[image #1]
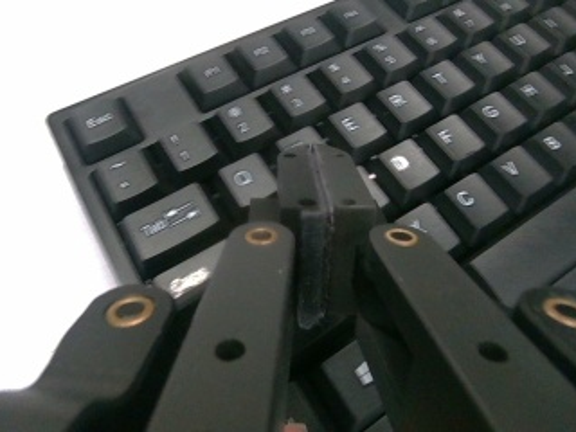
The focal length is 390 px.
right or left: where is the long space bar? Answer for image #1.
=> Right
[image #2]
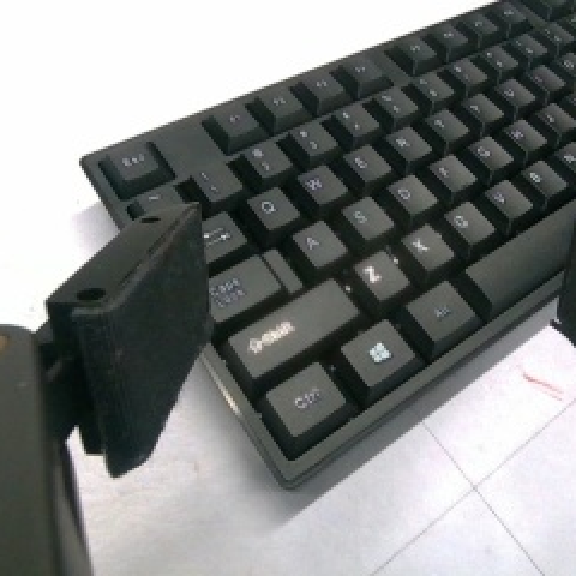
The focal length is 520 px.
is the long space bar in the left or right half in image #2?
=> Right
